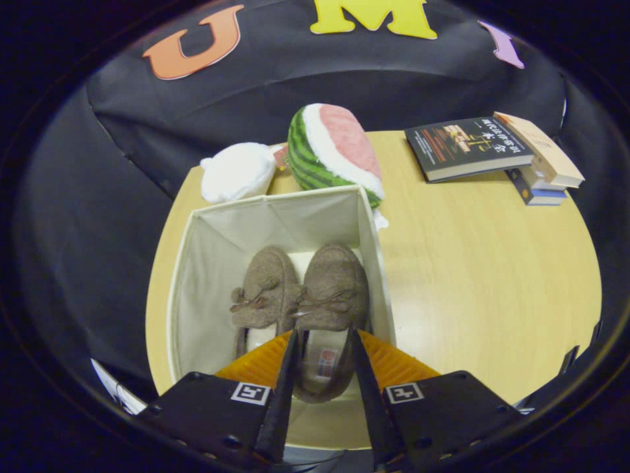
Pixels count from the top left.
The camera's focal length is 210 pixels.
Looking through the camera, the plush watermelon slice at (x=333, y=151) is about 286 mm away.
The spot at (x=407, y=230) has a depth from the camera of 334 mm.
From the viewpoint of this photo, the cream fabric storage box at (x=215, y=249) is 260 mm away.
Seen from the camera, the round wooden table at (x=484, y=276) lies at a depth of 255 mm.
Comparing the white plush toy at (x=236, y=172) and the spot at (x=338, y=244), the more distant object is the white plush toy at (x=236, y=172).
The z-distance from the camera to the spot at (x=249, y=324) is 243 mm.
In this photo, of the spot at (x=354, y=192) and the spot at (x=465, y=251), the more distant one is the spot at (x=465, y=251).
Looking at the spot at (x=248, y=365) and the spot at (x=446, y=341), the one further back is the spot at (x=446, y=341).
